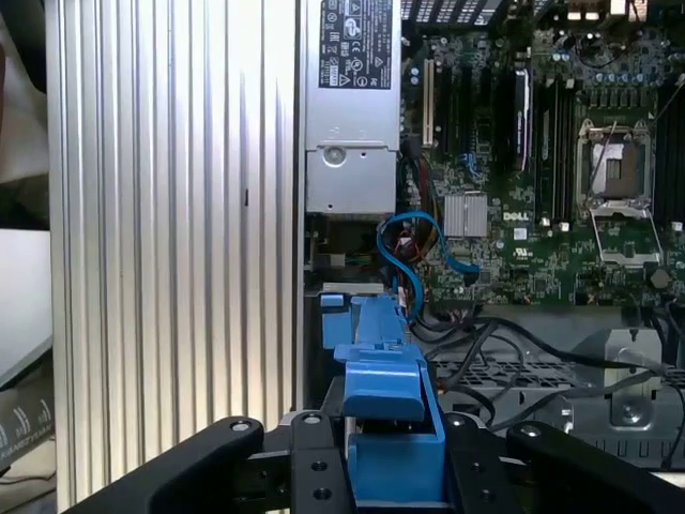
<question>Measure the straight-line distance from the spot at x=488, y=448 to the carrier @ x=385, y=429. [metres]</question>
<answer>0.03 m</answer>
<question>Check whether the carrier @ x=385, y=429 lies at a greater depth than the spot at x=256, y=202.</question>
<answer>No</answer>
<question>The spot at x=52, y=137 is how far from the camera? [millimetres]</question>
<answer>453 mm</answer>
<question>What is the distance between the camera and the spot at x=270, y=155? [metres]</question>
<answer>0.46 m</answer>
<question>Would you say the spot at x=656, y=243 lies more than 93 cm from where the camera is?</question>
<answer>No</answer>
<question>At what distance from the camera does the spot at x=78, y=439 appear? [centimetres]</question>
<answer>46 cm</answer>
